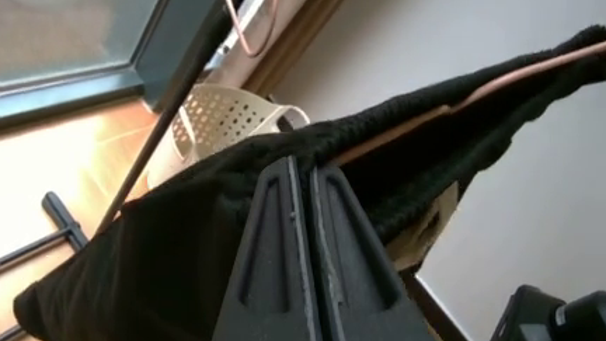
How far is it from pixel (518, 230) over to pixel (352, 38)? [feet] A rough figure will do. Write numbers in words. three feet
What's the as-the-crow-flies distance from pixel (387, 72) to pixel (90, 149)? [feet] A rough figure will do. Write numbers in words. three feet
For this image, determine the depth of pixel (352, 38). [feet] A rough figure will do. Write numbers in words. five feet
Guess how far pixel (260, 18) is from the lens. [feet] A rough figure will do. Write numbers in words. five feet
